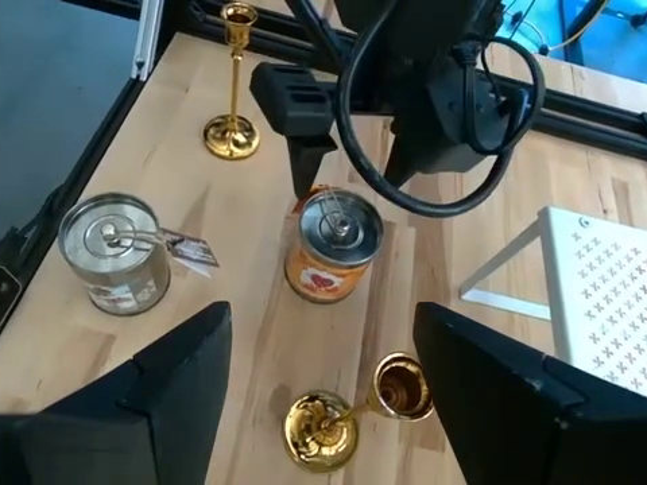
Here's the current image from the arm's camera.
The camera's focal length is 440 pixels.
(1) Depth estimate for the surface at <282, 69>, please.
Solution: It's roughly 26 centimetres from the lens.
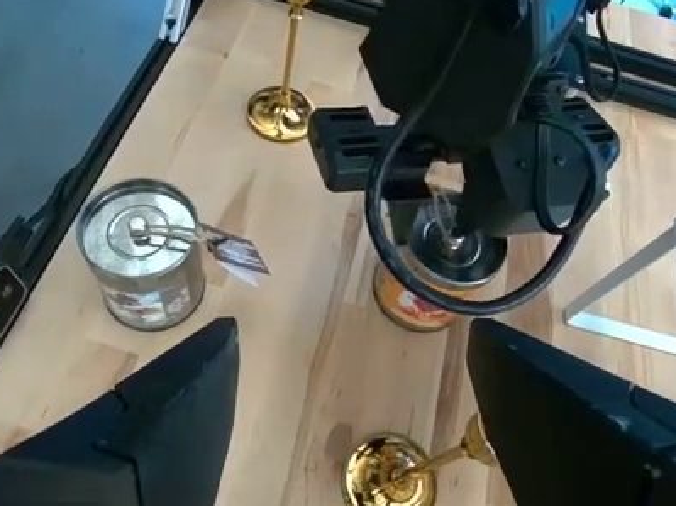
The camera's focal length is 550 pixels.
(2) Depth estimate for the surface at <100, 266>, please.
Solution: It's roughly 33 centimetres from the lens.
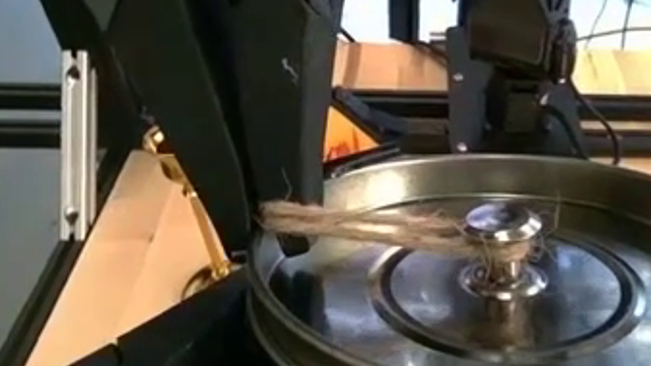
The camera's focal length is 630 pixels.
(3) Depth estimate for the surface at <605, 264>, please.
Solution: It's roughly 9 centimetres from the lens.
